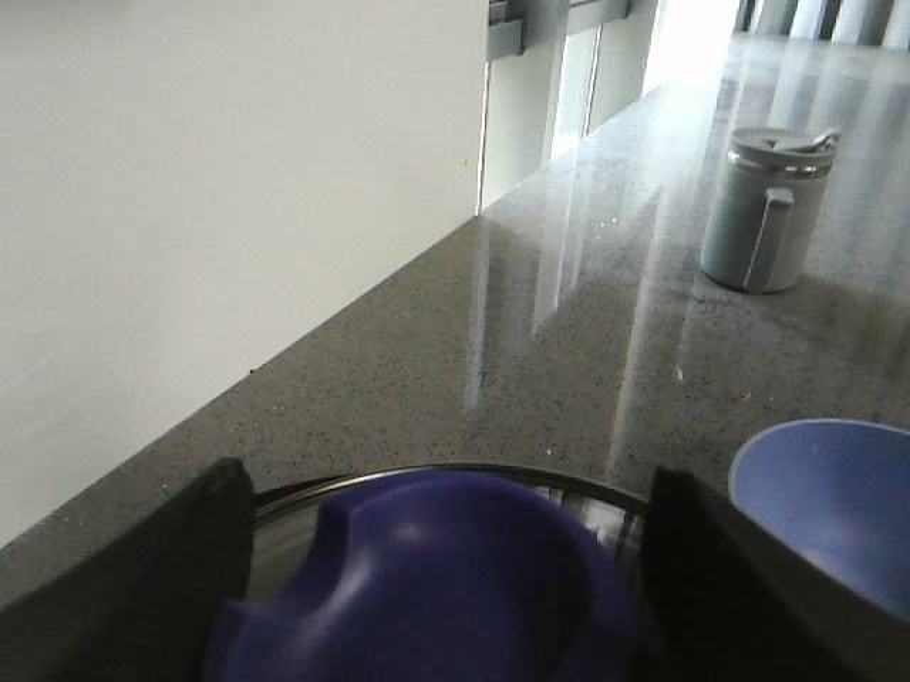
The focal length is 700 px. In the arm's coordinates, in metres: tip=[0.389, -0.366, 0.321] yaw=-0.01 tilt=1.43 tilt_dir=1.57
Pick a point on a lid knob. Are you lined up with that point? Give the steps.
Lid knob: pixel (428, 583)
Going straight down, the gripper lands at: (453, 515)
Offset right in the picture: about -0.004 m
Offset up in the picture: about -0.010 m
Picture right, in the arm's axes = (cos(yaw), sin(yaw)) = (cos(-0.01), sin(-0.01)) = (1.000, -0.010)
Picture up, in the arm's axes = (-sin(yaw), cos(yaw)) = (0.010, 1.000)
Move = offset right * picture right + offset up * picture up = -0.004 * (1.000, -0.010) + (-0.010) * (0.010, 1.000) = (-0.004, -0.010) m
Goal = tip + move = (0.389, -0.366) + (-0.004, -0.010) = (0.385, -0.376) m
Length of the move = sqrt((-0.004)^2 + (-0.010)^2) = 0.011 m
Lined up (within 0.02 m)? 0.011 < 0.02, so yes
